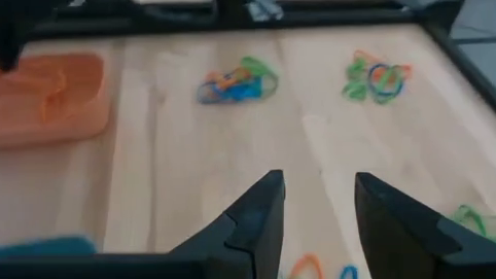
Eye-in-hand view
The left/right displacement of the small orange plastic basket located at (39, 104) relative to the tool tip is 12.8 inches left.
Counting only the direction the gripper points, the small orange plastic basket located at (39, 104) is ahead of the jaw tips by 11.9 inches.
